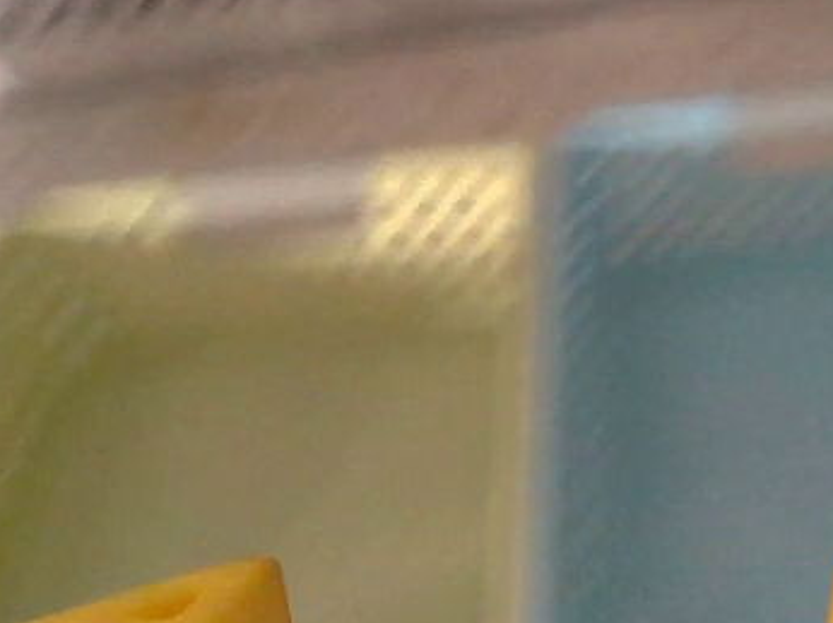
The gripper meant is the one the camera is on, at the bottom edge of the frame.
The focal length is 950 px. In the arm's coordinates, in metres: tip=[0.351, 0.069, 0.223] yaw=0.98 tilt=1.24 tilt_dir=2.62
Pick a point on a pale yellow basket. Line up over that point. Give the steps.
Pale yellow basket: pixel (128, 405)
Spot straight below the gripper: below the image
Gap right in the image ≈ -0.220 m
Gap up in the image ≈ 0.191 m
Image right, in the arm's axes = (cos(yaw), sin(yaw)) = (cos(0.98), sin(0.98)) = (0.557, 0.830)
Image up, in the arm's axes = (-sin(yaw), cos(yaw)) = (-0.830, 0.557)
Move = gap right * image right + gap up * image up = -0.220 * (0.557, 0.830) + 0.191 * (-0.830, 0.557) = (-0.281, -0.076) m
New position = tip + move = (0.351, 0.069) + (-0.281, -0.076) = (0.070, -0.007) m
Distance to move = sqrt((-0.281)^2 + (-0.076)^2) = 0.291 m
Lined up before moving (within 0.02 m)? 0.291 >= 0.02, so no
